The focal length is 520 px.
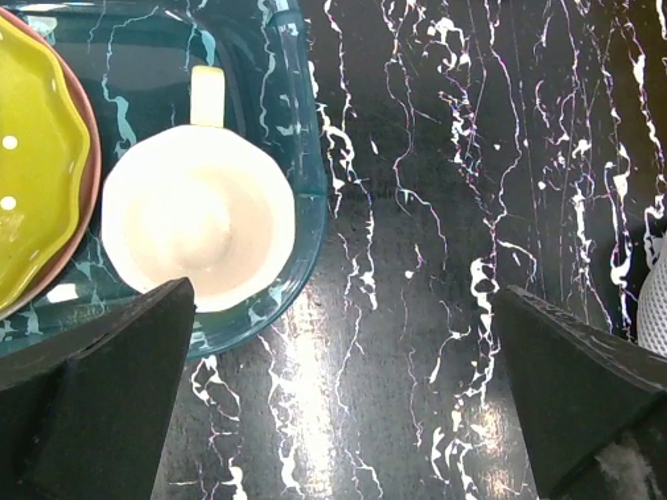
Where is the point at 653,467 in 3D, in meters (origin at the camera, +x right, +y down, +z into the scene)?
(0.046, 0.032, 0.073)

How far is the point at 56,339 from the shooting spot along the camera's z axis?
101 millimetres

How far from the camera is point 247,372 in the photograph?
13.38 inches

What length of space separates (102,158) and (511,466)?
35.8 cm

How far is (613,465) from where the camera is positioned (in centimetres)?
8.4

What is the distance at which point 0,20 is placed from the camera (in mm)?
284

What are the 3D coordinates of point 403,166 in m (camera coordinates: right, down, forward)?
(0.052, -0.061, 0.377)

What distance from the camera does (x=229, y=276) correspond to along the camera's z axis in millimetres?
233

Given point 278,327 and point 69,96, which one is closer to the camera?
point 69,96

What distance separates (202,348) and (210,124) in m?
0.108

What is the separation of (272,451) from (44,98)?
254 mm

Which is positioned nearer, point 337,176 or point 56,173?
point 56,173

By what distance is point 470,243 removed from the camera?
38.6 centimetres

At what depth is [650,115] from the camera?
43.9cm

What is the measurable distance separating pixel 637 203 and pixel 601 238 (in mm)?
50

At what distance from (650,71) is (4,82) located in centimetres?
49.8

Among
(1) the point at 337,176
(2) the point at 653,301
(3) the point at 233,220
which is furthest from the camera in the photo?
(2) the point at 653,301

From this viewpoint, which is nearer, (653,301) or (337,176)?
(337,176)

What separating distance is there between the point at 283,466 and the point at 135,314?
0.259 meters

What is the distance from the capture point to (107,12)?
13.10 inches

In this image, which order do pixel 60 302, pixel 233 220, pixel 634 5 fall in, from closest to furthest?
1. pixel 233 220
2. pixel 60 302
3. pixel 634 5

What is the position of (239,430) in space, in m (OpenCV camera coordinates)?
(-0.060, 0.116, 0.336)

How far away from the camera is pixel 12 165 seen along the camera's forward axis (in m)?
0.290
